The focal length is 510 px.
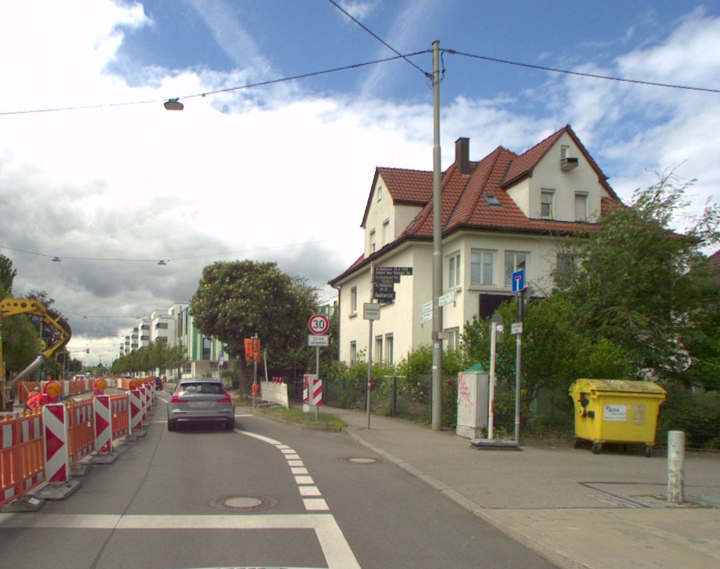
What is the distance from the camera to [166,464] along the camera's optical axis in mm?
7986

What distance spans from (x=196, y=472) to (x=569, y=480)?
17.1 feet

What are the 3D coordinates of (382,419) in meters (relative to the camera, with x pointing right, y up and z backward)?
(0.62, -4.07, -16.00)

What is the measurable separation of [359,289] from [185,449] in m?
20.9

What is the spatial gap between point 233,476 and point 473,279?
686 inches

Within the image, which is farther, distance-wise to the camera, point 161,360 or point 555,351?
point 161,360

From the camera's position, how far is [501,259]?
923 inches

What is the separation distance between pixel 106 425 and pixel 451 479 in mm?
5814

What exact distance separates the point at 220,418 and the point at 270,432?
1351 mm

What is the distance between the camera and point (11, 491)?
15.5ft

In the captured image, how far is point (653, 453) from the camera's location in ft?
37.4

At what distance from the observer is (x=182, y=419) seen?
12.1 m

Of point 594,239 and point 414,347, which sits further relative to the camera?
point 414,347

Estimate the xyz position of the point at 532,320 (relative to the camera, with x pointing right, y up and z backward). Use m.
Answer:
(3.61, -0.85, -12.53)

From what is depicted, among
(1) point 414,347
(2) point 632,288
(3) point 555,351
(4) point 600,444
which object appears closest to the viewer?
(4) point 600,444

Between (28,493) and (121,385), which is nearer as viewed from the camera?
(28,493)

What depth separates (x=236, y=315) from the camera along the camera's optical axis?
75.8 ft

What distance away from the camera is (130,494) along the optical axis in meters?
5.81

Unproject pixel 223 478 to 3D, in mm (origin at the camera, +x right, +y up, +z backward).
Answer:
(-1956, -2738, -6958)

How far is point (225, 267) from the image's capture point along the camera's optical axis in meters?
25.0

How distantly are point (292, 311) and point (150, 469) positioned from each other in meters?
18.1

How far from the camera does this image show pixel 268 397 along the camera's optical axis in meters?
22.5

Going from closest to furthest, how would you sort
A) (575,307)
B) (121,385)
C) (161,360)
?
(575,307) → (121,385) → (161,360)
